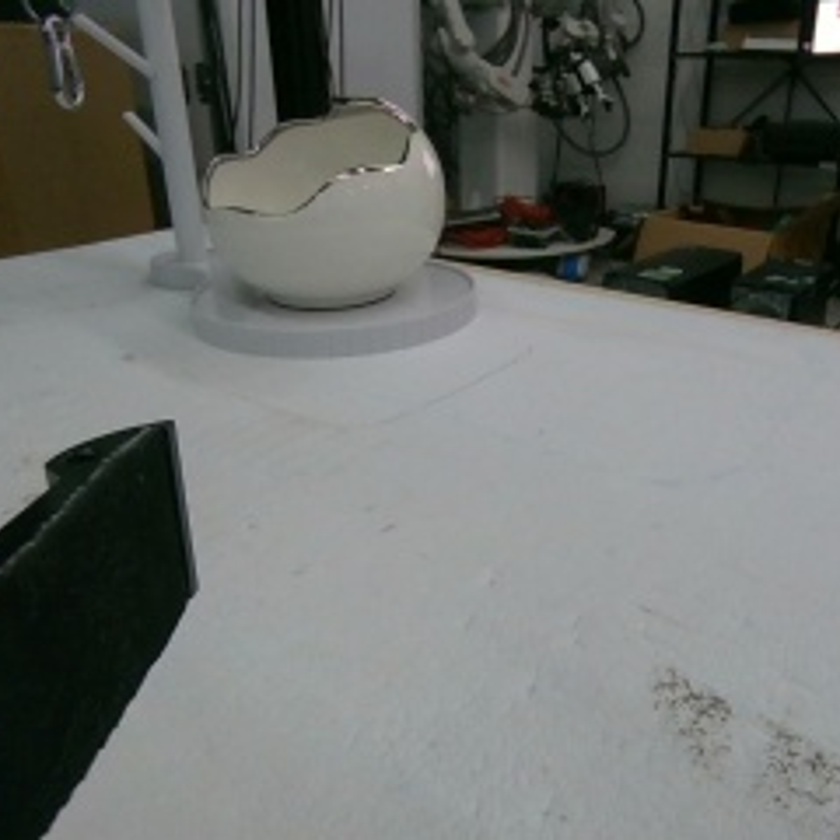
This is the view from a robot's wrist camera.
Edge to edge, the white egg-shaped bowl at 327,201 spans 12.3 cm.
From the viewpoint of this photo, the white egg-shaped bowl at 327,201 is 37.1 cm away.
